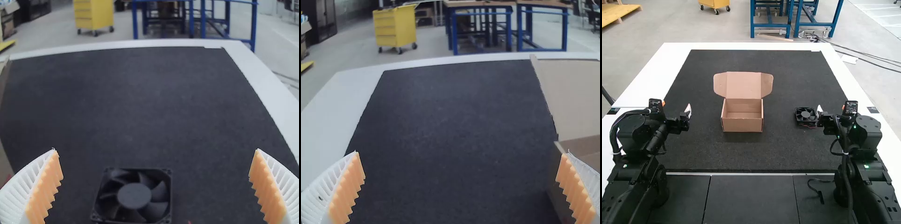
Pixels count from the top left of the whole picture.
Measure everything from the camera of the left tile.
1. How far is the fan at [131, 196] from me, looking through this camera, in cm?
~30.1 centimetres
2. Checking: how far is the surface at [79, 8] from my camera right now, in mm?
~3404 millimetres
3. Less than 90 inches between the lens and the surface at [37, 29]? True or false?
false
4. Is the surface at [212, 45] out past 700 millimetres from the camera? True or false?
true
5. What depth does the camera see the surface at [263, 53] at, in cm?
~303.0 centimetres
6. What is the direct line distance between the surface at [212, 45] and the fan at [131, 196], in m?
~0.820 metres
